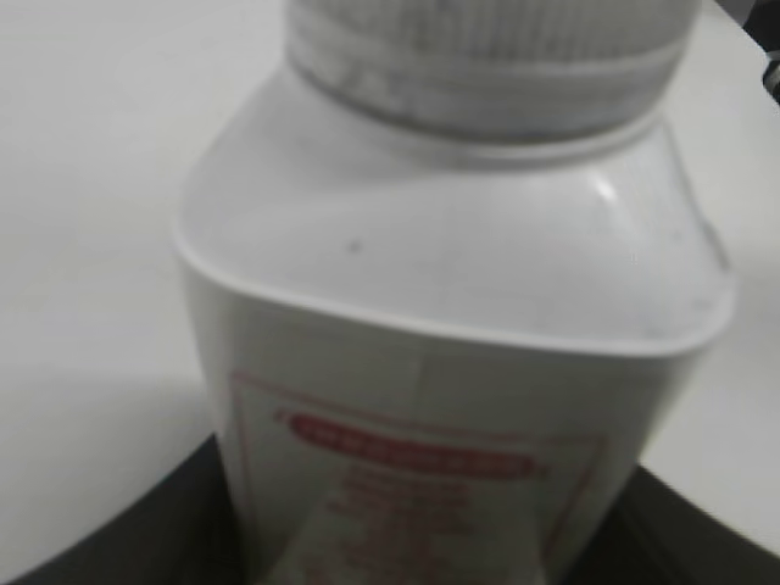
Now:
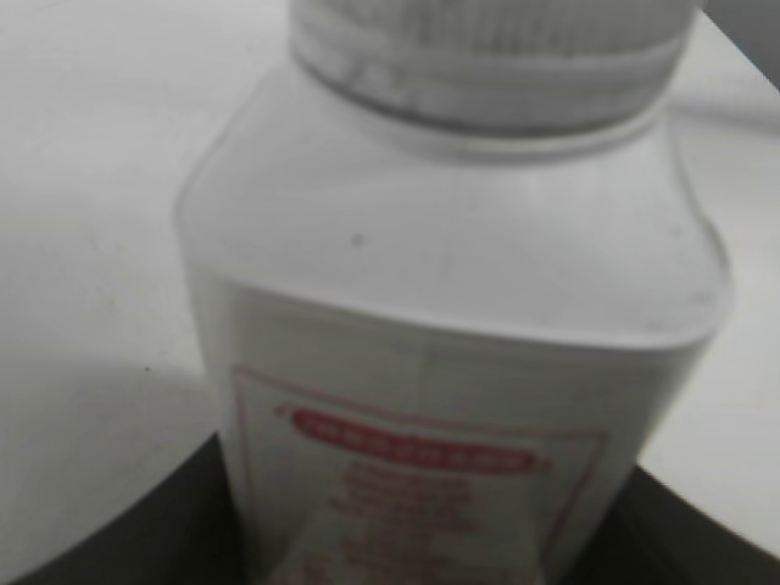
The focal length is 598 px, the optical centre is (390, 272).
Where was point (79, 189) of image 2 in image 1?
[152, 33]
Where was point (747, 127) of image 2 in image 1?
out of view
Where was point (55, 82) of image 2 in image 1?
out of view
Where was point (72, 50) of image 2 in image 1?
out of view
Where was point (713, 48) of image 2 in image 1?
out of view
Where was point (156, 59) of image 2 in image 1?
out of view
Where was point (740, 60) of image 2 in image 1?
out of view
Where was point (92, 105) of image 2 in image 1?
out of view
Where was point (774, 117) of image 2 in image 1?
out of view
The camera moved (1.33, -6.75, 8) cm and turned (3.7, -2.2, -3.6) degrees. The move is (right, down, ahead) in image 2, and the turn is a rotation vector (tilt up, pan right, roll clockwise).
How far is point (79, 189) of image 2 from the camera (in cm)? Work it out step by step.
Match in image 1: (152, 33)
Lens distortion: small
Without the rotation = (152, 33) rotated by (-3.7, 2.2, 3.6) degrees = (197, 67)
Shift in y = 67 - 189 = -122 px
Pixels from centre = 67 - 272 = -205 px
Depth = (focal length * move down - pixels from centre * move ahead) / shift = (598 * (-6.75) - (-205) * 8) / (-122) = (-4036.5 - (-1640)) / (-122) = -2396.5 / (-122) = 19.6 cm
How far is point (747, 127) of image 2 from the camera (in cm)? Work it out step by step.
Match in image 1: out of view, so can't triangulate
Estimated depth ≈ 30.8 cm
